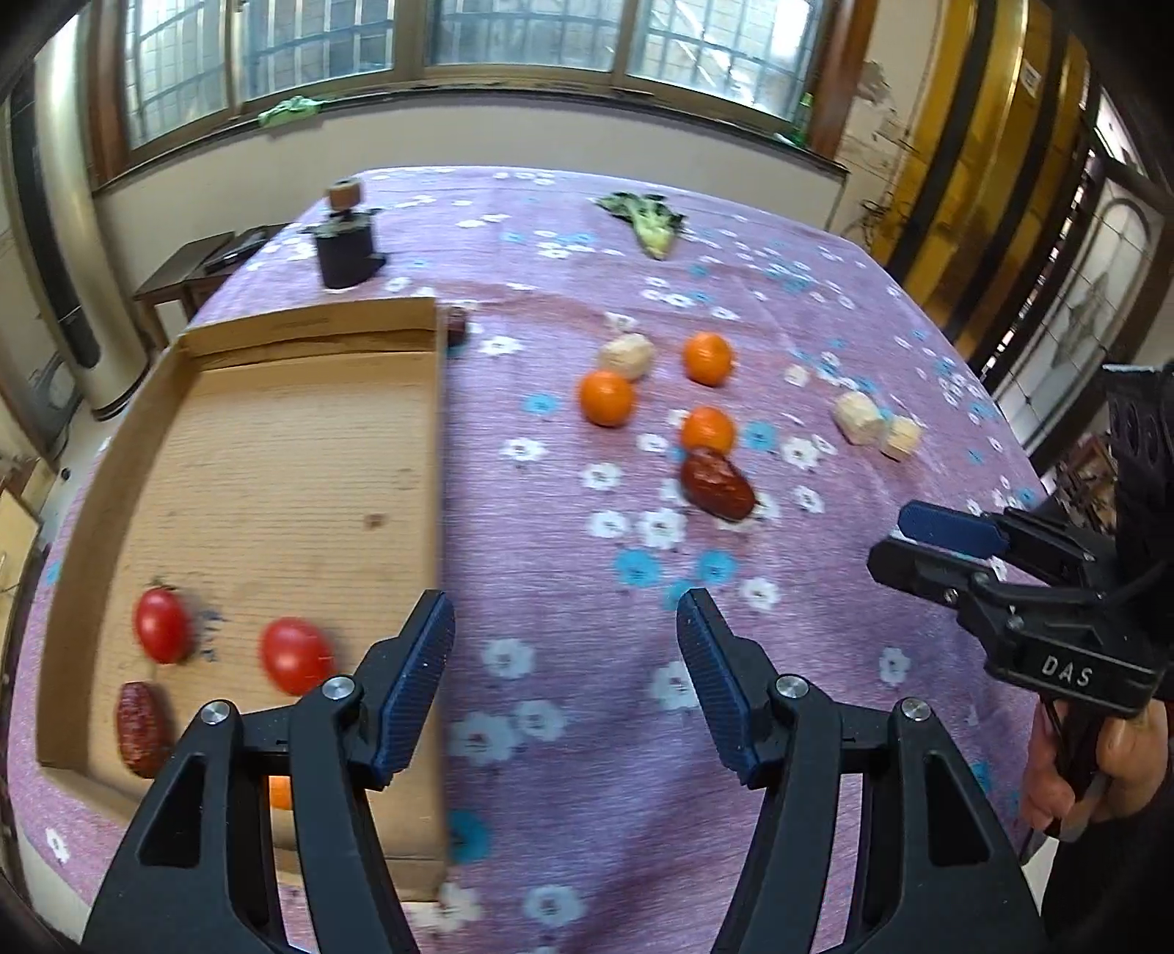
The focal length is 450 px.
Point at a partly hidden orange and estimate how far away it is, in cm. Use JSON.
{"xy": [605, 395], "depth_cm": 24.5}
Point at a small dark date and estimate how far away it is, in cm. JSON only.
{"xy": [715, 485], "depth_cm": 22.0}
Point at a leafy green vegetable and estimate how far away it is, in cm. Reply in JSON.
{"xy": [654, 223], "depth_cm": 43.9}
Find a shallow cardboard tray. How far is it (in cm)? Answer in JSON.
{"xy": [266, 478], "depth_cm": 20.7}
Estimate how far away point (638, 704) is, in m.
0.169
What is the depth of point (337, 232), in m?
0.300
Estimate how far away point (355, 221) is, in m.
0.313
